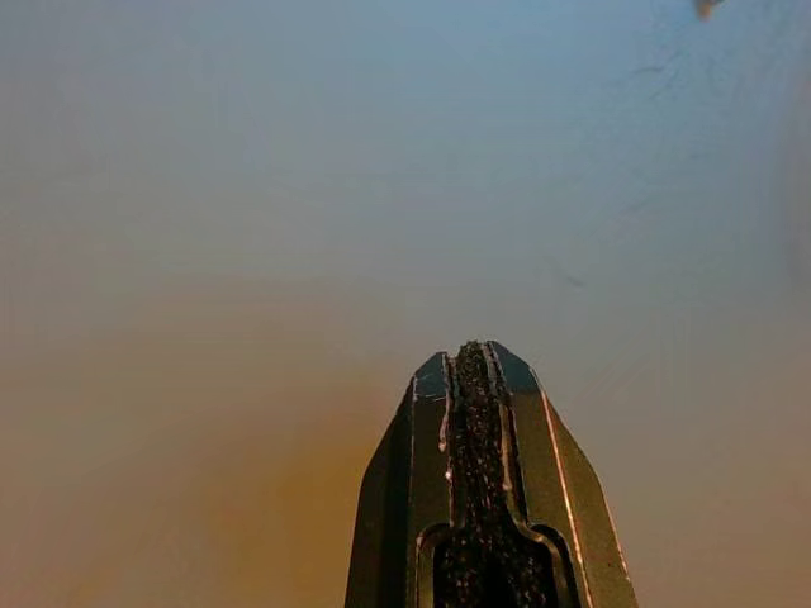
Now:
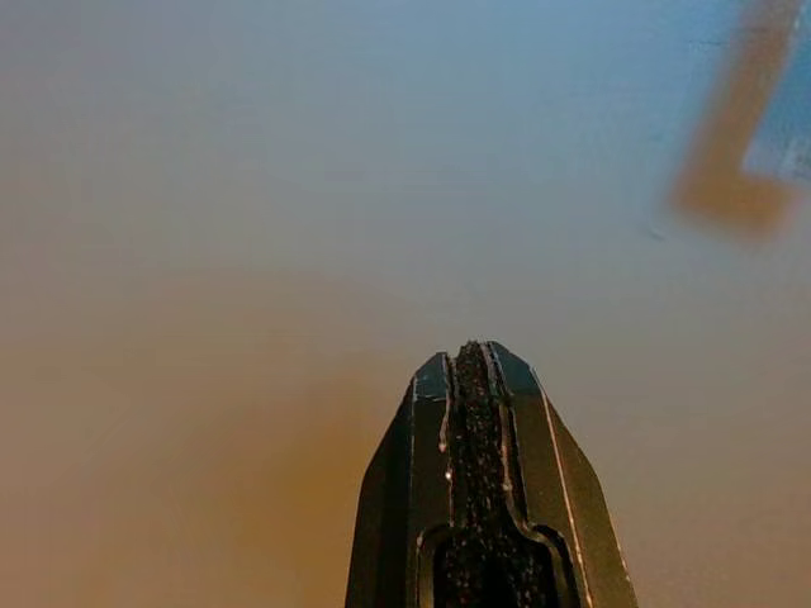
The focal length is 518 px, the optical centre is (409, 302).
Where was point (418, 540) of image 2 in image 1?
on the gripper
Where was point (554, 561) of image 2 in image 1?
on the gripper
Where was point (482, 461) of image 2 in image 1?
on the gripper
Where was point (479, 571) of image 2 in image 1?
on the gripper
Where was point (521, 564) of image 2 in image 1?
on the gripper
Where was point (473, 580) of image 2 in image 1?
on the gripper
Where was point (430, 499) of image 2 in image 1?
on the gripper
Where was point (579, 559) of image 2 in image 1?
on the gripper
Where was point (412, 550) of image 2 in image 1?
on the gripper
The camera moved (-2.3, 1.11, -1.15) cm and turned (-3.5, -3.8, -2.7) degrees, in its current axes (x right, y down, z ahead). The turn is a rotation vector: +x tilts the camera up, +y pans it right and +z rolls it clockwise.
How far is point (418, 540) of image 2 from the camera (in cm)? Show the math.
In image 1: it moves with the camera, so can't triangulate
Depth by eye ≈ 6.3 cm
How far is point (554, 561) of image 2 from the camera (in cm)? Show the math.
In image 1: it moves with the camera, so can't triangulate
Depth by eye ≈ 6.0 cm
